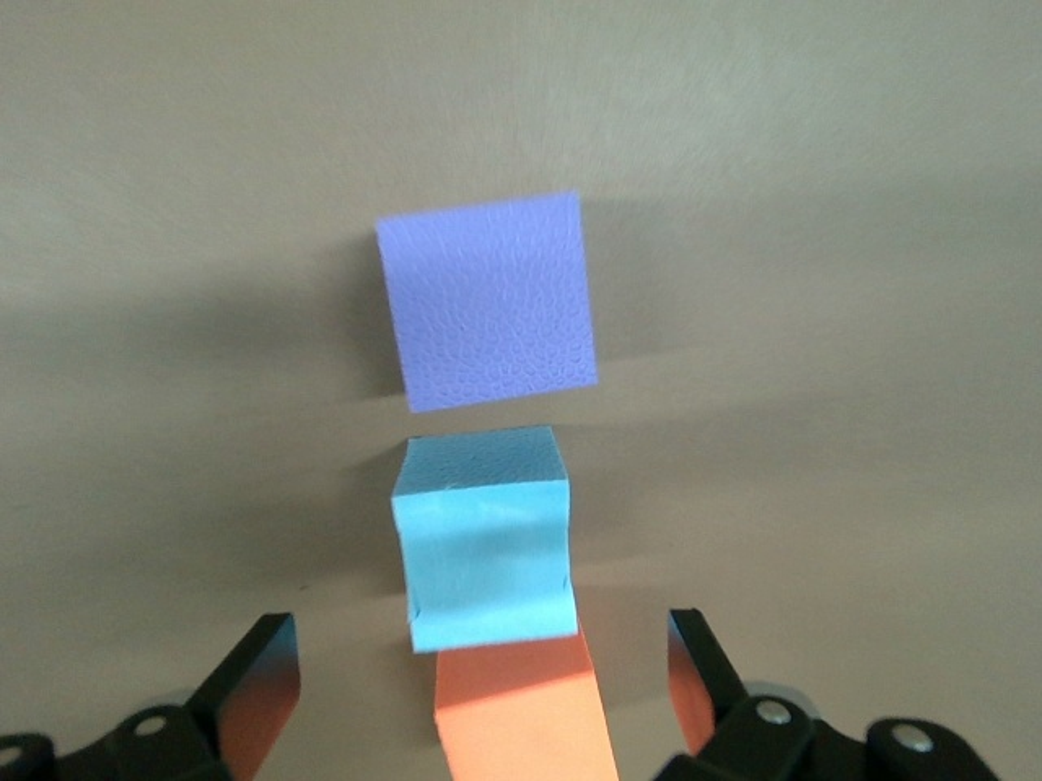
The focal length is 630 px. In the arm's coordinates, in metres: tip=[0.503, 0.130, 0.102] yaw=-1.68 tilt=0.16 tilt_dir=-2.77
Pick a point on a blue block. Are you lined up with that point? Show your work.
Blue block: pixel (485, 545)
Where the gripper would land: (481, 556)
Gap right in the picture: about 0.002 m
Gap up in the picture: about 0.003 m
Picture right, in the arm's axes = (cos(yaw), sin(yaw)) = (cos(-1.68), sin(-1.68)) = (-0.109, -0.994)
Picture up, in the arm's axes = (-sin(yaw), cos(yaw)) = (0.994, -0.109)
Move = gap right * picture right + gap up * picture up = 0.002 * (-0.109, -0.994) + 0.003 * (0.994, -0.109) = (0.003, -0.002) m
New position = tip + move = (0.503, 0.130) + (0.003, -0.002) = (0.506, 0.128) m
Length of the move = sqrt(0.003^2 + (-0.002)^2) = 0.004 m
Lined up (within 0.02 m)? 0.004 < 0.02, so yes
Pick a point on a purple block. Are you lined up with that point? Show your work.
Purple block: pixel (489, 301)
Where the gripper would land: (481, 556)
Gap right in the picture: about 0.004 m
Gap up in the picture: about 0.079 m
Picture right, in the arm's axes = (cos(yaw), sin(yaw)) = (cos(-1.68), sin(-1.68)) = (-0.109, -0.994)
Picture up, in the arm's axes = (-sin(yaw), cos(yaw)) = (0.994, -0.109)
Move = gap right * picture right + gap up * picture up = 0.004 * (-0.109, -0.994) + 0.079 * (0.994, -0.109) = (0.078, -0.013) m
New position = tip + move = (0.503, 0.130) + (0.078, -0.013) = (0.581, 0.117) m
Length of the move = sqrt(0.078^2 + (-0.013)^2) = 0.079 m
Lined up (within 0.02 m)? 0.079 >= 0.02, so no
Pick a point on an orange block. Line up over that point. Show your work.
Orange block: pixel (521, 718)
Where the gripper would land: (481, 556)
Gap right in the picture: about 0.013 m
Gap up in the picture: about -0.074 m
Picture right, in the arm's axes = (cos(yaw), sin(yaw)) = (cos(-1.68), sin(-1.68)) = (-0.109, -0.994)
Picture up, in the arm's axes = (-sin(yaw), cos(yaw)) = (0.994, -0.109)
Move = gap right * picture right + gap up * picture up = 0.013 * (-0.109, -0.994) + (-0.074) * (0.994, -0.109) = (-0.075, -0.005) m
New position = tip + move = (0.503, 0.130) + (-0.075, -0.005) = (0.428, 0.125) m
Length of the move = sqrt((-0.075)^2 + (-0.005)^2) = 0.075 m
Already lined up (within 0.02 m)? 0.075 >= 0.02, so no
